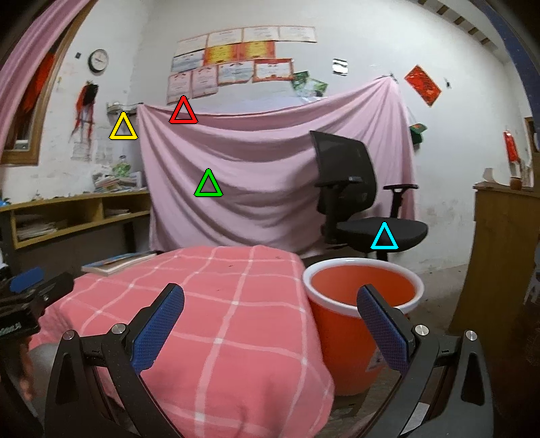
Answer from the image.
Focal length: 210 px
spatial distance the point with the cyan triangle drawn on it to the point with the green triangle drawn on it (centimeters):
98.5
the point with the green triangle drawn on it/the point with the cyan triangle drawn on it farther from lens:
point with the green triangle drawn on it
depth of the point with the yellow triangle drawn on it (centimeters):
121.4
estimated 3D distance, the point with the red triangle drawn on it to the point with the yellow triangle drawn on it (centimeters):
56.1
